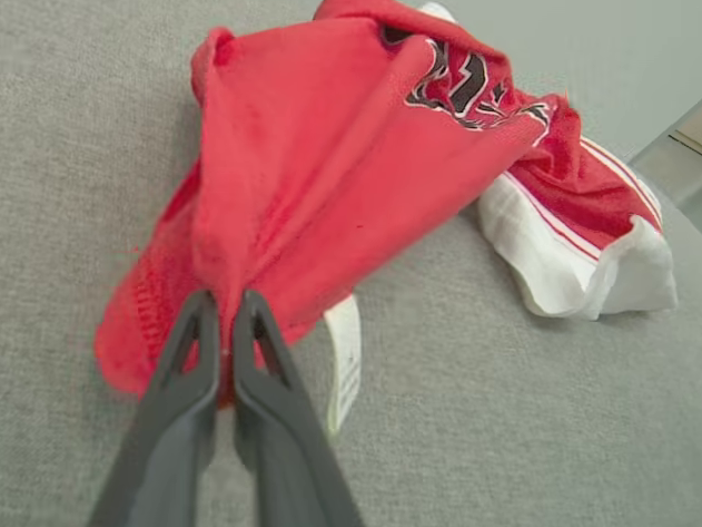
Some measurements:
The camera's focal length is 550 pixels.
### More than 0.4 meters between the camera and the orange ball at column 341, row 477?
Not found

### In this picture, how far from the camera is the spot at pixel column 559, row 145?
Roughly 0.343 meters

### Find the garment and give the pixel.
column 320, row 150

